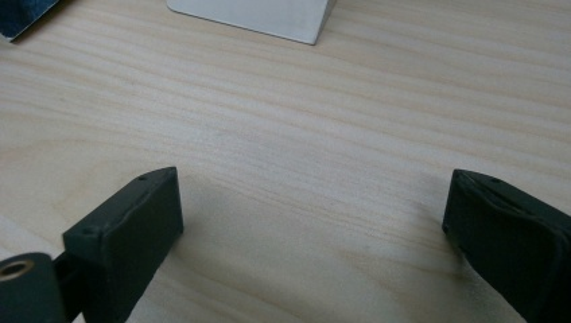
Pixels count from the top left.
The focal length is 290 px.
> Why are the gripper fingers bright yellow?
They're not yellow; they're dark.
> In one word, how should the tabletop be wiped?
Gently
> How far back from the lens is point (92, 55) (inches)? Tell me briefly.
Somewhere near 5.5 in.
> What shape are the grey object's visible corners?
Slightly rounded
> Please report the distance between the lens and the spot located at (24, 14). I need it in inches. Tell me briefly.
5.8 in.
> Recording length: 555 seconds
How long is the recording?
The recording is 555 seconds long.
